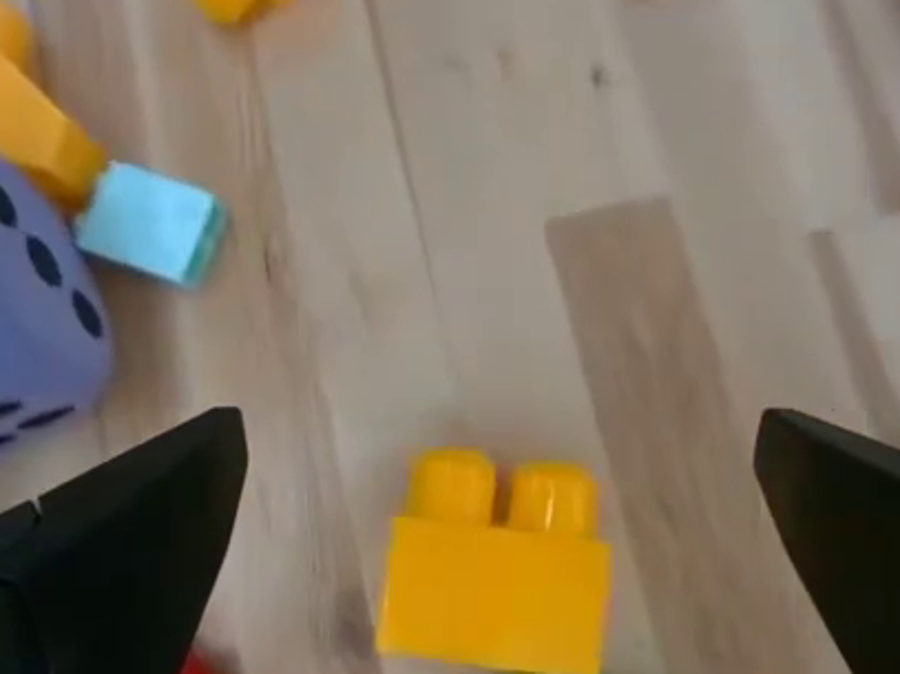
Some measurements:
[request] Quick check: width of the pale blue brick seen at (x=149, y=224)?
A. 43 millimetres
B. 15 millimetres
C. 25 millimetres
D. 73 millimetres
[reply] A. 43 millimetres
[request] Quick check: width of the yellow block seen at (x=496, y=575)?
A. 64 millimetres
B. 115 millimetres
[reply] A. 64 millimetres
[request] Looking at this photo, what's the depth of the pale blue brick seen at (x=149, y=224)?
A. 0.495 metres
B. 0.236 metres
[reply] B. 0.236 metres
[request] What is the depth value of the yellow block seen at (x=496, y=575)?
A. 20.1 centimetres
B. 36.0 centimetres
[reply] A. 20.1 centimetres
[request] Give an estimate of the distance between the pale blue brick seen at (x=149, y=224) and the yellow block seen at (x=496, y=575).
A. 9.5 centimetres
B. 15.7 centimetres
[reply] B. 15.7 centimetres
